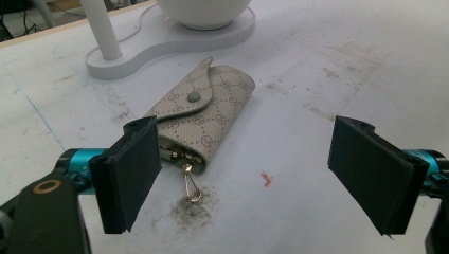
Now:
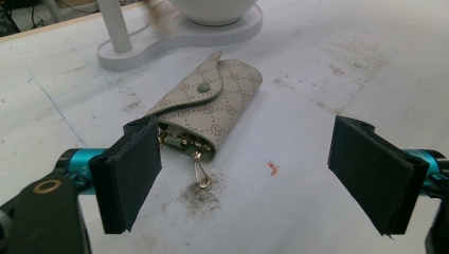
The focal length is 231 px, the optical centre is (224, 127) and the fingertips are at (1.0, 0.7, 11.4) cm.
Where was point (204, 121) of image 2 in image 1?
[195, 132]
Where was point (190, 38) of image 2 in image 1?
[181, 43]
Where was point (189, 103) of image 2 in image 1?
[178, 114]
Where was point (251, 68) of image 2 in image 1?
[243, 74]
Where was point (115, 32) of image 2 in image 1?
[104, 39]
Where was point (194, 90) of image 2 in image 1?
[183, 100]
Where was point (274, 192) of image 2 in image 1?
[268, 204]
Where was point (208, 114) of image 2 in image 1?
[198, 125]
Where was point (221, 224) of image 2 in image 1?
[213, 241]
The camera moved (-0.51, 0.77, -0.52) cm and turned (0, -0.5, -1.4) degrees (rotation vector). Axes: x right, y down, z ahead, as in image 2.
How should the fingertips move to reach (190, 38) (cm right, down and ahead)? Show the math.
Same point in image 1: (181, 43)
Lens distortion: small
Corrected for the turn = (181, 43) rotated by (0, 0.5, 1.4) degrees = (185, 42)
Disparity in x = 185 - 190 = -5 px, too small to triangulate
Depth by eye ≈ 28.9 cm
Right of the camera ≈ -4.4 cm
Down from the camera ≈ -11.2 cm
From the fingertips = (right, down, depth) - fingertips = (-4.4, -11.2, 28.9) - (1.0, 0.7, 11.4) = (-5.4, -11.9, 17.5) cm
Would closing now pinch that exact spot? no
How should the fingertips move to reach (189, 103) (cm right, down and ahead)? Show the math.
Same point in image 1: (178, 114)
Lens distortion: small
Corrected for the turn = (178, 114) rotated by (0, 0.5, 1.4) degrees = (180, 113)
Disparity in y = 113 - 103 = 10 px
Pixels from centre = 113 - 127 = -14 px
Depth = (focal length * move down - pixels from centre * move ahead) / disparity = (231 * 0.77 - (-14) * (-0.52)) / 10 = (177.87 - 7.28) / 10 = 170.59 / 10 = 17.1 cm
Right of the camera = (x - centre x) * depth / focal length = (189 - 224) * 17.1 / 231 = -2.6 cm
Down from the camera = (y - centre y) * depth / focal length = (103 - 127) * 17.1 / 231 = -1.8 cm
From the fingertips = (right, down, depth) - fingertips = (-2.6, -1.8, 17.1) - (1.0, 0.7, 11.4) = (-3.6, -2.5, 5.7) cm
Would closing now pinch that exact spot? no
